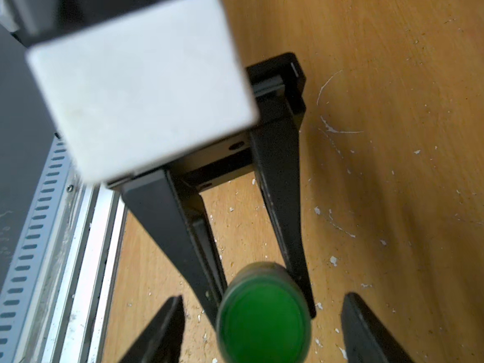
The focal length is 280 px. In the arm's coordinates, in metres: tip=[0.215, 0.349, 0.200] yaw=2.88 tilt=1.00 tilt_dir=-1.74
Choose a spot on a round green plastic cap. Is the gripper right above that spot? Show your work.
Round green plastic cap: at (263, 328)
Where the gripper would land: (256, 310)
Error right in the picture: about 0.002 m
Error up in the picture: about -0.005 m
Picture right, in the arm's axes = (cos(yaw), sin(yaw)) = (cos(2.88), sin(2.88)) = (-0.966, 0.259)
Picture up, in the arm's axes = (-sin(yaw), cos(yaw)) = (-0.259, -0.966)
Move = error right * picture right + error up * picture up = 0.002 * (-0.966, 0.259) + (-0.005) * (-0.259, -0.966) = (-0.001, 0.005) m
New position = tip + move = (0.215, 0.349) + (-0.001, 0.005) = (0.214, 0.354) m
Distance to move = sqrt((-0.001)^2 + 0.005^2) = 0.005 m
Lined up (within 0.02 m)? 0.005 < 0.02, so yes
